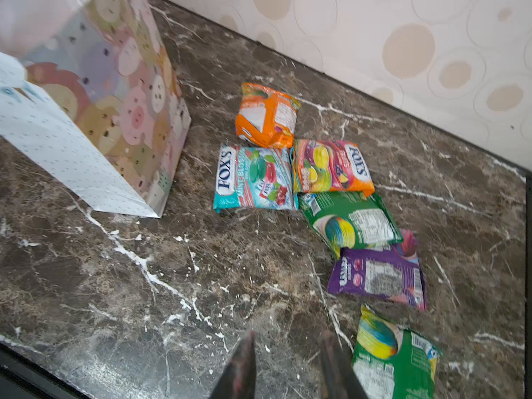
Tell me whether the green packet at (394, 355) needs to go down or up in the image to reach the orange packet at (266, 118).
Up
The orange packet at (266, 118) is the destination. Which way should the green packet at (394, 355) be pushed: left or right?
Left
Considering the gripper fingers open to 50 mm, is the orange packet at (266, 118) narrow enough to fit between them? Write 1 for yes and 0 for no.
0
